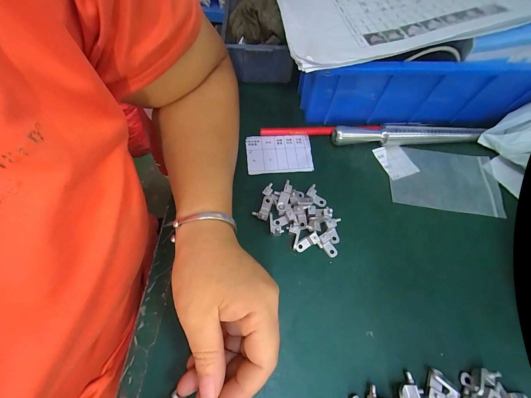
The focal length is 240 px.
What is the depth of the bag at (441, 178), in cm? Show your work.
Opposite edges: (389, 181), (502, 196)
Physical span: about 13.0 cm
Apparent span = sqrt((502 - 389)^2 + (196 - 181)^2) = 114 px
Distance = focal length * physical span / apparent span = 240 * 13.0 / 114 = 27.4 cm
